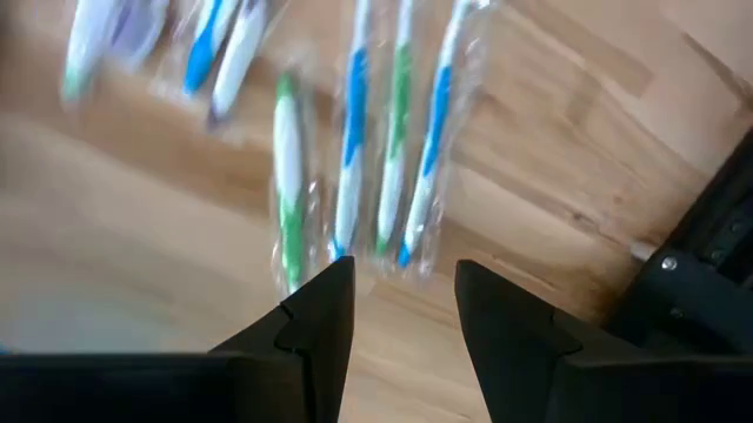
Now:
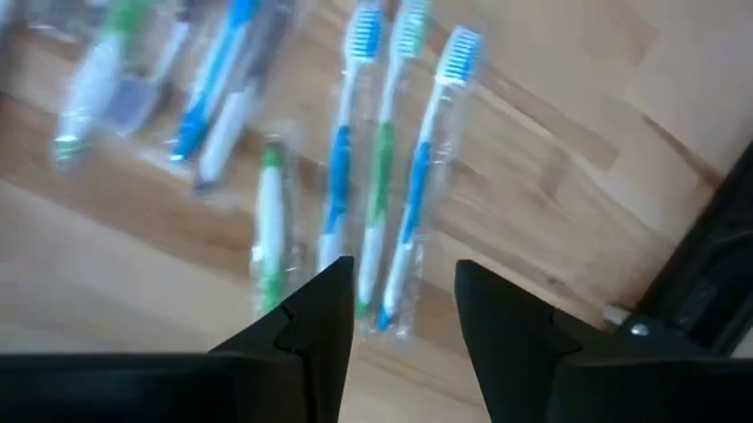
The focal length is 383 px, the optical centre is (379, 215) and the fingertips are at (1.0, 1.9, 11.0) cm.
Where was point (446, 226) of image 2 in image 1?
[467, 158]
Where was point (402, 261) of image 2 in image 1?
[423, 196]
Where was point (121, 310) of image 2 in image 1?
[141, 250]
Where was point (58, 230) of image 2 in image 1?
[72, 169]
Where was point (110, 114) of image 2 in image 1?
[114, 45]
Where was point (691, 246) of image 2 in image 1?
[726, 177]
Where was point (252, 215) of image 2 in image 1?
[269, 151]
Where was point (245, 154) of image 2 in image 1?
[258, 85]
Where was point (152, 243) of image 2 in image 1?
[168, 182]
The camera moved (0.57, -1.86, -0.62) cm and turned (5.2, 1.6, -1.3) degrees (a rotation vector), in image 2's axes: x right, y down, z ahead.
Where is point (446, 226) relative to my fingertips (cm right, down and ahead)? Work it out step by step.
Match in image 1: (467, 158)
Lens distortion: small
Corrected for the turn = (467, 158) rotated by (-5.2, -1.6, 1.3) degrees = (456, 195)
Parallax in y = 195 − 226 = -31 px
Pixels from centre = 195 − 215 = -20 px
Depth = (focal length × move down − pixels from centre × move ahead) ÷ parallax = (383 × (-1.86) − (-20) × (-0.62)) ÷ (-31) = (-712.38 − 12.4) ÷ (-31) = -724.78 ÷ (-31) = 23.4 cm
Right of the camera = (x − centre x) × depth ÷ focal length = (446 − 379) × 23.4 ÷ 383 = 4.1 cm
Down from the camera = (y − centre y) × depth ÷ focal length = (226 − 215) × 23.4 ÷ 383 = 0.7 cm
From the fingertips = (right, down, depth) − fingertips = (4.1, 0.7, 23.4) − (1.0, 1.9, 11.0) = (3.1, -1.2, 12.4) cm
Between the fingers? no
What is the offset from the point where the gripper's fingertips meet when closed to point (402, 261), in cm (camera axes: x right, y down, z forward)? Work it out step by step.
Match in image 1: (423, 196)
Lens distortion: small
Corrected for the turn = (423, 196) rotated by (-5.2, -1.6, 1.3) degrees = (412, 232)
Parallax in y = 232 − 261 = -29 px
Pixels from centre = 232 − 215 = 17 px
Depth = (focal length × move down − pixels from centre × move ahead) ÷ parallax = (383 × (-1.86) − 17 × (-0.62)) ÷ (-29) = (-712.38 − (-10.54)) ÷ (-29) = -701.84 ÷ (-29) = 24.2 cm
Right of the camera = (x − centre x) × depth ÷ focal length = (402 − 379) × 24.2 ÷ 383 = 1.5 cm
Down from the camera = (y − centre y) × depth ÷ focal length = (261 − 215) × 24.2 ÷ 383 = 2.9 cm
From the fingertips = (right, down, depth) − fingertips = (1.5, 2.9, 24.2) − (1.0, 1.9, 11.0) = (0.5, 1.0, 13.2) cm
Between the fingers? no
